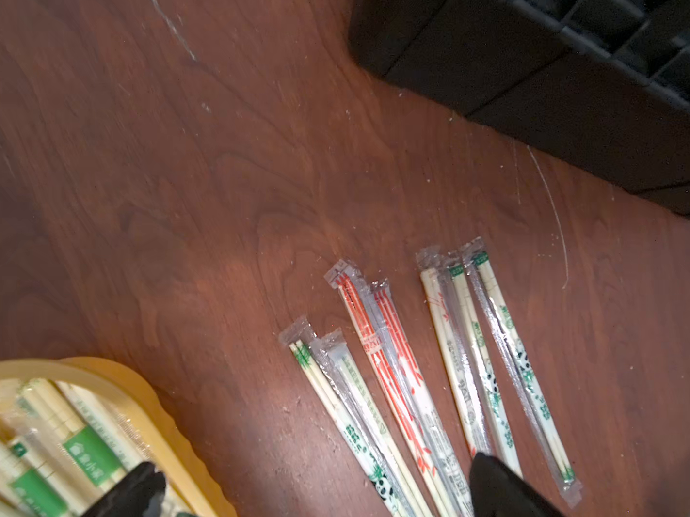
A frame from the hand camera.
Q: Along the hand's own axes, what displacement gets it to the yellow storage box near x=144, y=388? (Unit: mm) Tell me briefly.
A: It's 97mm left, 42mm down and 71mm forward in the gripper's frame.
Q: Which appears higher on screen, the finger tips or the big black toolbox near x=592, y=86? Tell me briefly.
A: The big black toolbox near x=592, y=86 is higher in the picture.
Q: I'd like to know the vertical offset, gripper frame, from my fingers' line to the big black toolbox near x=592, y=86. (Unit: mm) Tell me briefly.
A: 96mm up in the wrist view.
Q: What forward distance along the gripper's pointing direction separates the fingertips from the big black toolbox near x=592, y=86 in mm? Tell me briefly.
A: Approximately 124mm.
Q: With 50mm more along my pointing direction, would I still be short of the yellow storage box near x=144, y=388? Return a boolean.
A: True
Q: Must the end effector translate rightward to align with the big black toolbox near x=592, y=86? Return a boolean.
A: True
